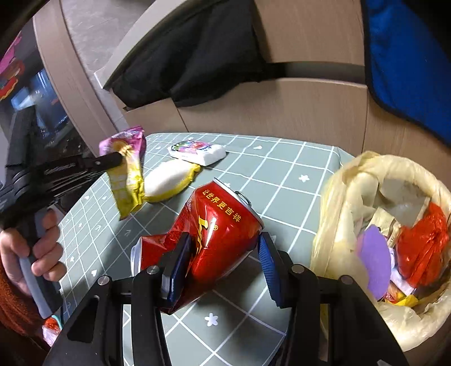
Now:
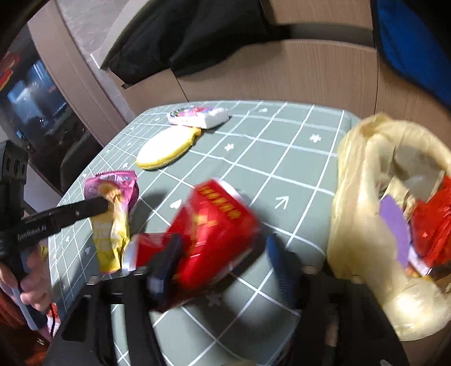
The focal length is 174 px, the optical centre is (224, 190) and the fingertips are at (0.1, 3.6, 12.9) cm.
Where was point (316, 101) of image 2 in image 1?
[308, 138]
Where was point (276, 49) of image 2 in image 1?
[271, 87]
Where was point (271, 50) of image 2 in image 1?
[266, 87]
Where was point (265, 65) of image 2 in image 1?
[261, 101]
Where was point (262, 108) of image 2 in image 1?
[257, 145]
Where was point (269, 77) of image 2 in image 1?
[264, 114]
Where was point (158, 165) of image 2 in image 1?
[160, 199]
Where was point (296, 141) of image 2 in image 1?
[287, 181]
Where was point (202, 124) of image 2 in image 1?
[201, 161]
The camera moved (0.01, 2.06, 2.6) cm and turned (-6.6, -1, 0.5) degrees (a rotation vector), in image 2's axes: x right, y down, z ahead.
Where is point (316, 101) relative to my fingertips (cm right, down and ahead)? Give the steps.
Match in image 1: (308, 138)
Lens distortion: too large to triangulate
Depth by eye ~ 21.8 cm
Right of the camera ~ 14.5 cm
Down from the camera ~ -14.0 cm
From the fingertips = (right, down, depth) - fingertips = (14.5, -14.0, 21.8) - (0.1, 3.6, 12.9) = (14.4, -17.6, 8.9) cm
Would the fingertips close on that exact spot? no
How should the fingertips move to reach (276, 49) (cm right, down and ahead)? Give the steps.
Match in image 1: (271, 87)
Lens distortion: too large to triangulate
Depth by eye ~ 18.6 cm
Right of the camera ~ 7.8 cm
Down from the camera ~ -21.1 cm
From the fingertips = (right, down, depth) - fingertips = (7.8, -21.1, 18.6) - (0.1, 3.6, 12.9) = (7.7, -24.7, 5.7) cm
Would the fingertips close on that exact spot? no
